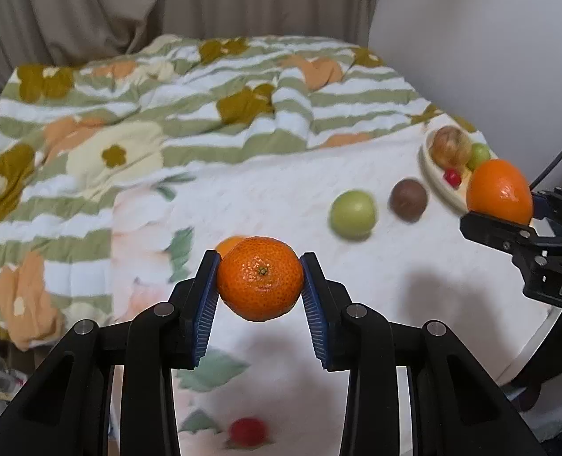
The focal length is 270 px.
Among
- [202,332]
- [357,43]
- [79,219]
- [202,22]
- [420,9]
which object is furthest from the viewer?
[357,43]

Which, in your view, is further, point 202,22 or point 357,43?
point 357,43

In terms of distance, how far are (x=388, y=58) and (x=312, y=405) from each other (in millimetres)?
1458

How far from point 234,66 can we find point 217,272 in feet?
3.21

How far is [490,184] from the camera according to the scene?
133 millimetres

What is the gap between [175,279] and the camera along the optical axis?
0.28 meters

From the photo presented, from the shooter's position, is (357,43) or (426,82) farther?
(357,43)

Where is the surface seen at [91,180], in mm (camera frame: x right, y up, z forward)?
(-463, 103, 545)

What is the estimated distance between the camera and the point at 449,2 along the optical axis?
62.7 centimetres

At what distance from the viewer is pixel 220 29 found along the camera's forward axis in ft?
3.54

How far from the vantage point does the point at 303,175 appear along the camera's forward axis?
0.37 metres

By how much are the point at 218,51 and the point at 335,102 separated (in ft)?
1.83

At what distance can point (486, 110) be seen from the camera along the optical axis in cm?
73.0

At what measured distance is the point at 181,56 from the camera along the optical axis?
846 millimetres

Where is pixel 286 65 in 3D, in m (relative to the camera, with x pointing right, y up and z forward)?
(0.027, 0.561, 0.826)

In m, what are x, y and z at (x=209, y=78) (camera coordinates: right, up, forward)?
(-0.240, 0.502, 0.797)

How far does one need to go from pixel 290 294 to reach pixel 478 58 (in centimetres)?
111.6

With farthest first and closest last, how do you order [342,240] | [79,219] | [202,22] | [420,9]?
[202,22]
[420,9]
[79,219]
[342,240]

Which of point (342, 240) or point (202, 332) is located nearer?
point (202, 332)

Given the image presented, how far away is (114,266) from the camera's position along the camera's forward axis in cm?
27.0

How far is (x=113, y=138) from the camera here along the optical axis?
1.884ft

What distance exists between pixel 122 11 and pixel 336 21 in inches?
44.78

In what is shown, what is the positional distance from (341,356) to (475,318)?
12.53 inches
